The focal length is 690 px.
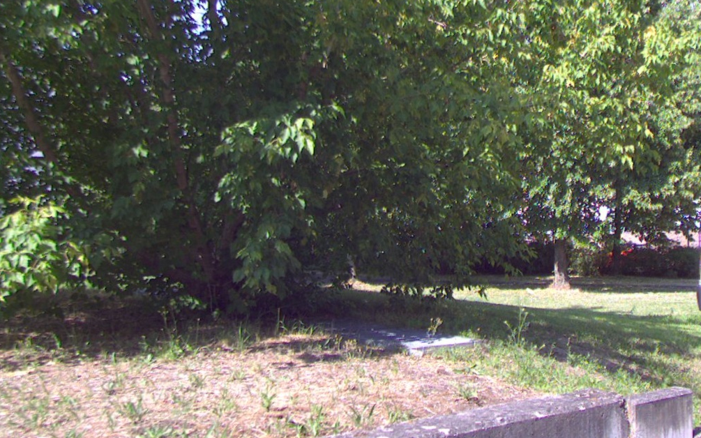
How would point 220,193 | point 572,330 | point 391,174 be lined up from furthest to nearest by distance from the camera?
point 572,330, point 391,174, point 220,193

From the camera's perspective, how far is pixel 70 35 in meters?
3.59

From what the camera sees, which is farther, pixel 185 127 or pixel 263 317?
pixel 263 317

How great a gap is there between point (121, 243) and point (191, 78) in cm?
134

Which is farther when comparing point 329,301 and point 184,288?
point 329,301

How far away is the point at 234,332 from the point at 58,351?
4.73 feet

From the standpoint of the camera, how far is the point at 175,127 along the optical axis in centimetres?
561

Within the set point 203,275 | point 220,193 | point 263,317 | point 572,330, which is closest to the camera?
point 220,193

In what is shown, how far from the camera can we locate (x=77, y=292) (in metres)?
5.45

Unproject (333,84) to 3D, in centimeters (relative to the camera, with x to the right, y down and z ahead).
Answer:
(-11, -87, 472)

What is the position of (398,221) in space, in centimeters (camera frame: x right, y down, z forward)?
(47, 2, 673)

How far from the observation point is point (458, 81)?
4538 millimetres

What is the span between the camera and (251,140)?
4510 millimetres

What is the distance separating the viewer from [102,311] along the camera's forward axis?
275 inches

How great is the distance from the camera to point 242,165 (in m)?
4.50

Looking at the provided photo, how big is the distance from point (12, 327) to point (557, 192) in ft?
49.4

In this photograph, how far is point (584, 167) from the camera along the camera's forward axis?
58.4 feet

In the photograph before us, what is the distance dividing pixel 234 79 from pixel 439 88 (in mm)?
1685

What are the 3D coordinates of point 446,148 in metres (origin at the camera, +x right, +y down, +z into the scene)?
(0.83, -0.58, 5.94)

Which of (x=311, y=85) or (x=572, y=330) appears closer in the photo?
(x=311, y=85)

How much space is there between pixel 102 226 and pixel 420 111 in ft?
7.99

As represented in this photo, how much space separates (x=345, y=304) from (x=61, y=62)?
373cm

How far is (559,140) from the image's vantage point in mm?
6229
